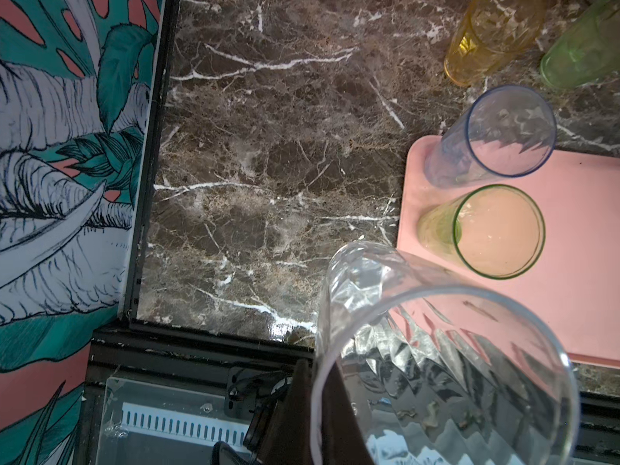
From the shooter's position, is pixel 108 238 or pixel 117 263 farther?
pixel 117 263

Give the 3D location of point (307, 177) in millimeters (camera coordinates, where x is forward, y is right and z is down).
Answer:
(394, -4, -78)

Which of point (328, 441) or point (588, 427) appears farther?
point (588, 427)

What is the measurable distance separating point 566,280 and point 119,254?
688mm

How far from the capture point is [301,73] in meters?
0.394

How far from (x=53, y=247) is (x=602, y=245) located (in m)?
0.735

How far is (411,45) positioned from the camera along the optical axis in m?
0.383

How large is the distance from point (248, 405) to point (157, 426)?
0.479 ft

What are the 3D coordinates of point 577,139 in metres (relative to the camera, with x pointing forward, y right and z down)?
(0.370, 0.390, -0.127)

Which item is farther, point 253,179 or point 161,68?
point 161,68

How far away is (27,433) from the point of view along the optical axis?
0.340 meters

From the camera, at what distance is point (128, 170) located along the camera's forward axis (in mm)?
433

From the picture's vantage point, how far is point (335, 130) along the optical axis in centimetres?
39.1

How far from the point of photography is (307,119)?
0.394 metres

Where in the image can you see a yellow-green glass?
(486, 229)

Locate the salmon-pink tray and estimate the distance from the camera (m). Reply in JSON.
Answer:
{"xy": [595, 290], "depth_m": 0.365}

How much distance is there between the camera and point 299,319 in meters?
0.394

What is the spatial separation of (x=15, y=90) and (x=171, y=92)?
6.95 inches

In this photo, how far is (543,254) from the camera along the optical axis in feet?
1.215

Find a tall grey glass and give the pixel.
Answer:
(491,136)

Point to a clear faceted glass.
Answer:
(434, 362)
